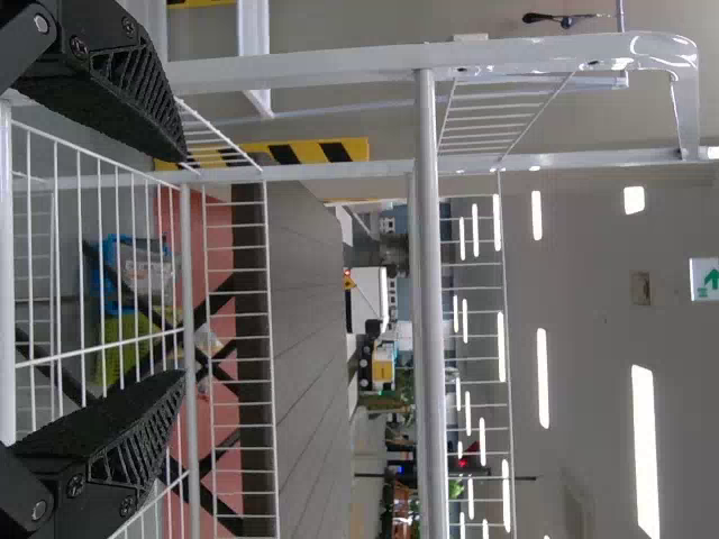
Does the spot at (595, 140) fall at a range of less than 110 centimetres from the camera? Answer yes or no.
no

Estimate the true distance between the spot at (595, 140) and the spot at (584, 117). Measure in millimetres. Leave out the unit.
87

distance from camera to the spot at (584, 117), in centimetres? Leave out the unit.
145.3

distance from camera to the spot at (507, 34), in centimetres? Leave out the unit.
148.6

